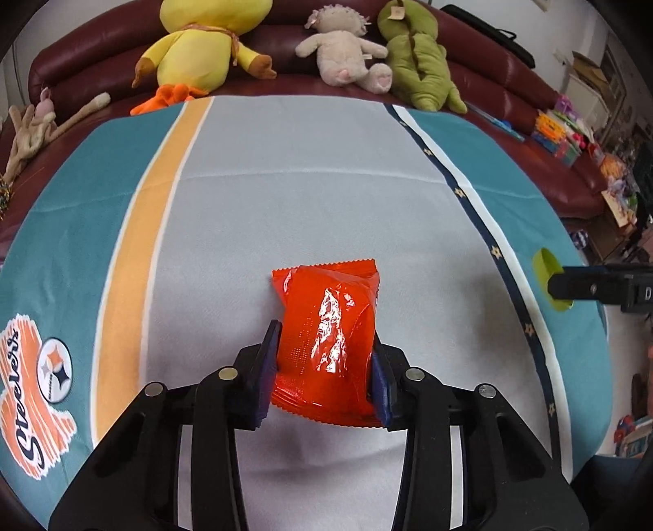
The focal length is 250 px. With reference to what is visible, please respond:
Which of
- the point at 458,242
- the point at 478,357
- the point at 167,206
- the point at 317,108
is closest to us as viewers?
the point at 478,357

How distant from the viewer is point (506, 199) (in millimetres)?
287

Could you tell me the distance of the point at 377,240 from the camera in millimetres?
204

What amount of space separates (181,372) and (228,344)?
0.037 metres

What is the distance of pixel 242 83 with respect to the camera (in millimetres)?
521

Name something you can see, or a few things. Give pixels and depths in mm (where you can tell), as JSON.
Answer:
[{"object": "green plush", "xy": [420, 61], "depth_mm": 540}, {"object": "striped cloth", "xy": [286, 184], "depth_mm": 227}, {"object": "orange snack wrapper", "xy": [327, 311], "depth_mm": 108}, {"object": "pale lamb", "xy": [347, 53], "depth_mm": 547}, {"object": "yellow duck", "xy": [200, 49]}]

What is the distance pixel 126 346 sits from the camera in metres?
0.128

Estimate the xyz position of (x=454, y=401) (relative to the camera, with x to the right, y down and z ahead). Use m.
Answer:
(0.045, 0.046, 0.067)

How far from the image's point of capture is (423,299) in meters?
0.179

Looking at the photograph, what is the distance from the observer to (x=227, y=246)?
18.2 centimetres

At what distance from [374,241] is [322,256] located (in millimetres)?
47

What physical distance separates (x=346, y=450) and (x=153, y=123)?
47.0cm

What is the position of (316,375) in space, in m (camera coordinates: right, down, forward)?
(-0.002, 0.045, 0.097)

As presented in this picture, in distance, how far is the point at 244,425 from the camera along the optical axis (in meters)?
0.064

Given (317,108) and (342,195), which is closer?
(342,195)

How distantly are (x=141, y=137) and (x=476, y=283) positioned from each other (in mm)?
457

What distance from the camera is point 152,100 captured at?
0.381m

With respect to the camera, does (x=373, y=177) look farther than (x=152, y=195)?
Yes
